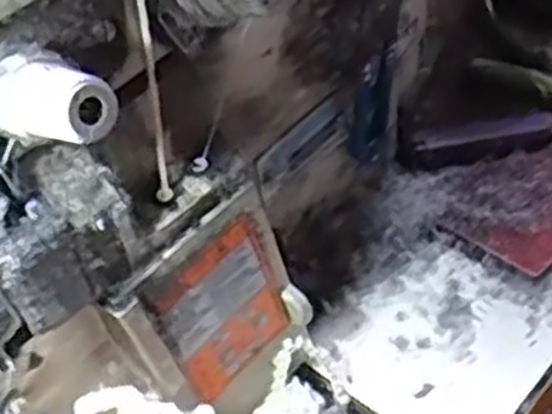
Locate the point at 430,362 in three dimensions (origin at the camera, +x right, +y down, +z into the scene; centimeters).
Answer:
(6.9, 6.9, 39.6)

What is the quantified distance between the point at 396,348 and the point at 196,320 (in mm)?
109

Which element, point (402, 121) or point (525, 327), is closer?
point (525, 327)

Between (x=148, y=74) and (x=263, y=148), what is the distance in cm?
8.2

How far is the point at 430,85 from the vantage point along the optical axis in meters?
0.492

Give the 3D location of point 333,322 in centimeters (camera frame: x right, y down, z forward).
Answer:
(2.7, 5.4, 41.7)

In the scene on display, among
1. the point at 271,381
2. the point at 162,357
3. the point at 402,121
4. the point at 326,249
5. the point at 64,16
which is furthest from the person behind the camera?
the point at 402,121

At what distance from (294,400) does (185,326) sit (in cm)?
6.0

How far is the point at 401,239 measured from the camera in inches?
17.12

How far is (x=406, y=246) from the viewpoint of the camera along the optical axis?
433 mm

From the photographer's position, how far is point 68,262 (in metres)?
0.281

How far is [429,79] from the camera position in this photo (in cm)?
49.5

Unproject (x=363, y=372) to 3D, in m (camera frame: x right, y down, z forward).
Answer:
(0.039, 0.073, 0.397)

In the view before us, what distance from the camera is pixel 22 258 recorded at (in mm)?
266

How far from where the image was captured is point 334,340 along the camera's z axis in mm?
410

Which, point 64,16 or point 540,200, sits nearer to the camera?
point 64,16

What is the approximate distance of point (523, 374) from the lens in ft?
1.266

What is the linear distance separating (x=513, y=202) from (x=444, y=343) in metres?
0.088

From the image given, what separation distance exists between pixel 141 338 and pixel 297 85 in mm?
118

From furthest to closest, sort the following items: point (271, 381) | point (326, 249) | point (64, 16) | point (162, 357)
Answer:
point (326, 249) → point (271, 381) → point (162, 357) → point (64, 16)

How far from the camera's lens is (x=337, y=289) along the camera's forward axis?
16.56 inches

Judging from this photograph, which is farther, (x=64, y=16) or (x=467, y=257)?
(x=467, y=257)

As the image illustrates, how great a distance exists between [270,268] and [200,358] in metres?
0.044
